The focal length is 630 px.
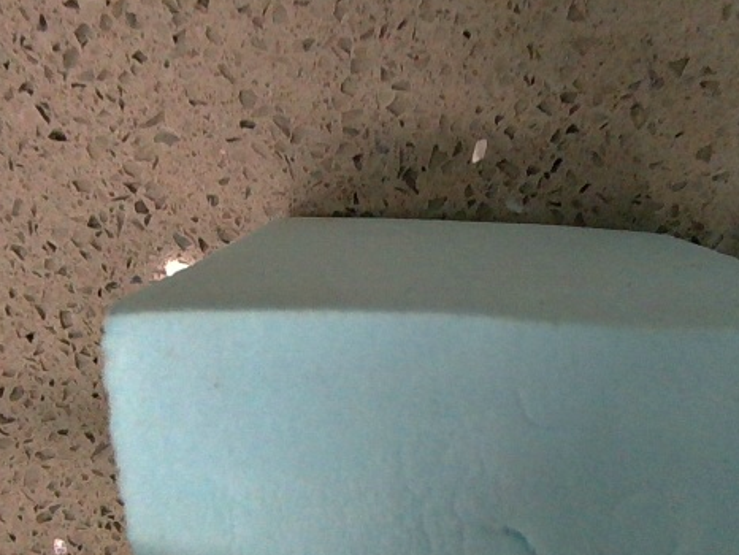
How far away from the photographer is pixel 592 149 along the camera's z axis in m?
0.096

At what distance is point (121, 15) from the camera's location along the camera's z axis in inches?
3.92

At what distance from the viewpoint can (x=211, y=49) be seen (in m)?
0.099

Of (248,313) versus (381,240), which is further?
(381,240)

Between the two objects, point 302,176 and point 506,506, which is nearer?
point 506,506

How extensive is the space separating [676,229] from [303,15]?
6.6cm

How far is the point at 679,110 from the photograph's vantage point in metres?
0.093

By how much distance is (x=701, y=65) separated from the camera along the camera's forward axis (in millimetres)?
92

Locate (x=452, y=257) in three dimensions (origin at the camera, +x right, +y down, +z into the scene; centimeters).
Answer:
(1.0, -0.2, 7.2)

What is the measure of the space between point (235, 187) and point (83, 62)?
0.031 meters

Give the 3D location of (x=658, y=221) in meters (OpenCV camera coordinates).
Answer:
(0.045, -0.009, 0.097)

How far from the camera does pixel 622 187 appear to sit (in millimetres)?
96

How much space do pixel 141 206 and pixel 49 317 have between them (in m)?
0.026

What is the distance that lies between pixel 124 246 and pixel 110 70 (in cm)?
2.8

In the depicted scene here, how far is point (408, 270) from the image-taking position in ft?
0.213

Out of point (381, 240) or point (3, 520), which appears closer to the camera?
point (381, 240)

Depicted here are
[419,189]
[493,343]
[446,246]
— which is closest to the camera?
[493,343]

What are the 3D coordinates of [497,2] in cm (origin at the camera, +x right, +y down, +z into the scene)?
(1.9, -4.1, 9.4)

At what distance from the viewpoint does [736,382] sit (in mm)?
48

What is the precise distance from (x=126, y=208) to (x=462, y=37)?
0.197 feet

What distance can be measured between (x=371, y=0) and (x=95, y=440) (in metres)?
0.088

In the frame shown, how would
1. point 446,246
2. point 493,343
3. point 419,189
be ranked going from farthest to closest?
point 419,189
point 446,246
point 493,343

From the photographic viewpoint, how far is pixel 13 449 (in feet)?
0.378
